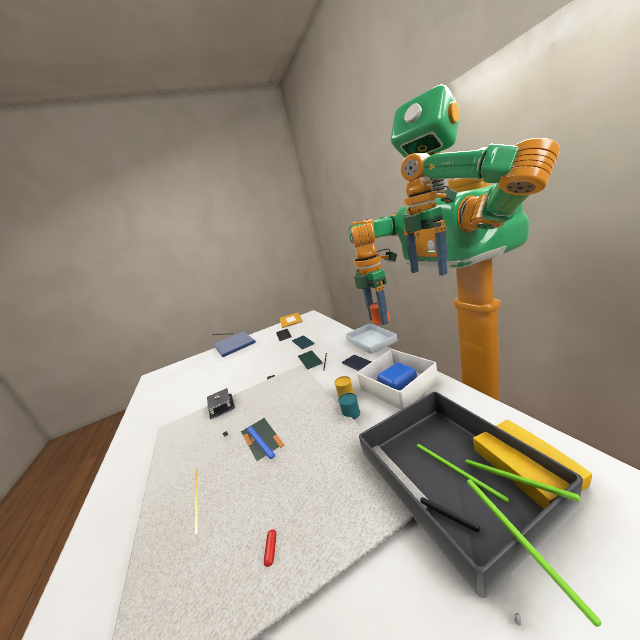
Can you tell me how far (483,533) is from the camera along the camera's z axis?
403 millimetres

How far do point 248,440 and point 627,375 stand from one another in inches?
54.74

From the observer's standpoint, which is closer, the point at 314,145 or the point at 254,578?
the point at 254,578

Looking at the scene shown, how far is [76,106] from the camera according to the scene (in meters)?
2.082

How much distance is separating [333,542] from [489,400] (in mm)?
469

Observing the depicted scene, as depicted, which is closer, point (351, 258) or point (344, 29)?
point (344, 29)

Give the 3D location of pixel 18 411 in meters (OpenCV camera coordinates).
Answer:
(-2.581, 0.783, 2.298)

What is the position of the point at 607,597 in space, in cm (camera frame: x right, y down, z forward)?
(34.2, 33.1, 32.0)

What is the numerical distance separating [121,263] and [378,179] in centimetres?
230.7

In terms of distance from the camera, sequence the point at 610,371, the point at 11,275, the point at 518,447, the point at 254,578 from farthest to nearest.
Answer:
the point at 11,275, the point at 610,371, the point at 518,447, the point at 254,578

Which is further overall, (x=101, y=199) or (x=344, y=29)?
(x=101, y=199)

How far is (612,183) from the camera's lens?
0.875 metres

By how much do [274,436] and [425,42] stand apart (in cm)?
178.3

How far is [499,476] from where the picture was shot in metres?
0.473

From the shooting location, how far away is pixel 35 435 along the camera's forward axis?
2371 mm

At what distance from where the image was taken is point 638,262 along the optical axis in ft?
2.906

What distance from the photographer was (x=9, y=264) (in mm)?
2126

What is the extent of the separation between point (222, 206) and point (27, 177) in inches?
55.53

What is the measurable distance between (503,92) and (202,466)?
5.405 feet

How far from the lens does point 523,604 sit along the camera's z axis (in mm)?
331

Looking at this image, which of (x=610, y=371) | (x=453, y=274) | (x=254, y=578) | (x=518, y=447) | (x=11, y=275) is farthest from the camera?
(x=11, y=275)

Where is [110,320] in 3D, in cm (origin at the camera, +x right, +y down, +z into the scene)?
(-193.3, 0.5, 247.7)

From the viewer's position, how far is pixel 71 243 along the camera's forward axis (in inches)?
88.50
